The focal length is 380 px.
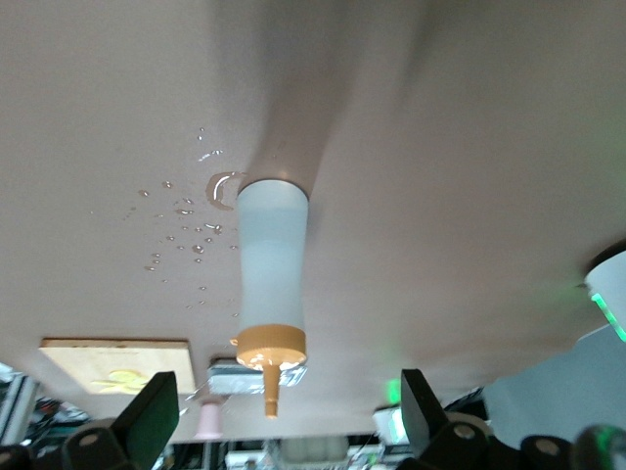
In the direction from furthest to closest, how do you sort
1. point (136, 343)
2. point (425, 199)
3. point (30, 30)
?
point (136, 343) > point (425, 199) > point (30, 30)

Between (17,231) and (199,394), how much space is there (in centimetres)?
76.3

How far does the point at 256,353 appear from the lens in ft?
0.894

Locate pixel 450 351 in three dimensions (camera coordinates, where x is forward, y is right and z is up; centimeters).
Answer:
(83.9, 30.1, -25.5)

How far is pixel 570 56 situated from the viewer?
0.883 feet

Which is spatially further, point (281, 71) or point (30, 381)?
point (30, 381)

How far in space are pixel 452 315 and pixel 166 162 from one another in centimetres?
53.8

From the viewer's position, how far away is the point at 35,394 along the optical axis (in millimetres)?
799

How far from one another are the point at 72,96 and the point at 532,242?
50.8 centimetres

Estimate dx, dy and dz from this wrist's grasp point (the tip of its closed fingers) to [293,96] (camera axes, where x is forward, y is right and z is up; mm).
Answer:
(120, -5, 165)

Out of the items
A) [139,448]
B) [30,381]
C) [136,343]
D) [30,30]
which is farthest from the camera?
[30,381]

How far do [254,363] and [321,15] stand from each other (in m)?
0.243

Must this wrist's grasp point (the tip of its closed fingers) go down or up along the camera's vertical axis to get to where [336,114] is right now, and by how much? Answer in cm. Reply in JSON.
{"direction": "up", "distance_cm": 15.7}

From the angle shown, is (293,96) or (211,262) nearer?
(293,96)

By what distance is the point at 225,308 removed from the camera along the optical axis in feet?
1.919

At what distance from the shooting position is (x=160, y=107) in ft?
0.934

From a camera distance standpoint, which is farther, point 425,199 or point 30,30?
point 425,199

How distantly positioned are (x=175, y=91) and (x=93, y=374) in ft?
2.373

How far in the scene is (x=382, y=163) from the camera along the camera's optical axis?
0.347 meters

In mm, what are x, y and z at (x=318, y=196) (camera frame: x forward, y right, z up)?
(380, 3, 40)

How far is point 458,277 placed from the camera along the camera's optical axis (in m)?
0.545

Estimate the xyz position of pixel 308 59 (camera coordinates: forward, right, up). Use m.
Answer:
(0.261, -0.005, 0.122)

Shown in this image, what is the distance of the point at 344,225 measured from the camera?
1.390 feet

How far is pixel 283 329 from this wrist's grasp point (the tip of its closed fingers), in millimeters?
113

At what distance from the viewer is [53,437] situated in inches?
46.58

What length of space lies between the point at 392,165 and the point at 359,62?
0.111 m

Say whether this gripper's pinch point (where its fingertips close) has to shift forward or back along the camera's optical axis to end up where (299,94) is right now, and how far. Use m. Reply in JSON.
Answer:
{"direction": "forward", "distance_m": 0.119}
